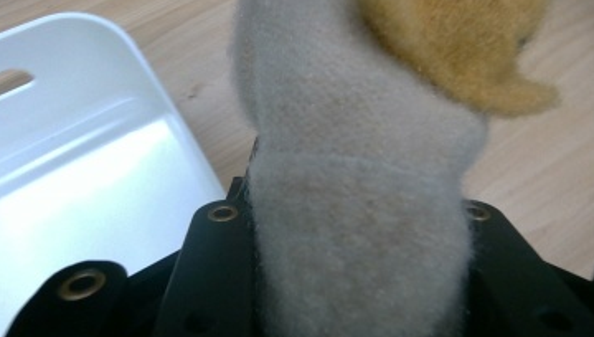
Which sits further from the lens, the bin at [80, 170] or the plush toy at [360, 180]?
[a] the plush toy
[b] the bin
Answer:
b
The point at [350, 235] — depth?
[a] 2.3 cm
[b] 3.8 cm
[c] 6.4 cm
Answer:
c
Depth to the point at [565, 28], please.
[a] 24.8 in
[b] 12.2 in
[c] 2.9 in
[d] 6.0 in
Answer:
b
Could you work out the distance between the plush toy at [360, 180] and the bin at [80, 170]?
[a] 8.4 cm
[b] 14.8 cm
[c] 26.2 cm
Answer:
c
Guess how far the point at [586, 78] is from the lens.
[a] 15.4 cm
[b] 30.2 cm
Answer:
b
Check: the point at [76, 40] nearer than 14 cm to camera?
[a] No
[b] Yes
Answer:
a
